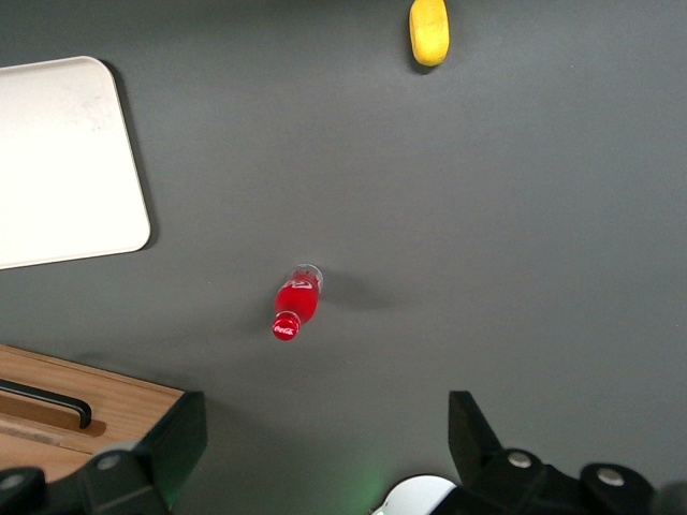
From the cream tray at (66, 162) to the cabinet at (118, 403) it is 36.2 cm.
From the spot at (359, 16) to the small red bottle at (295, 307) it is 39.4 cm.
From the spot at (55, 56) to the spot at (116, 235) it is 25.4 cm.
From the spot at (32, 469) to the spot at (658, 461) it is 92.0 cm.
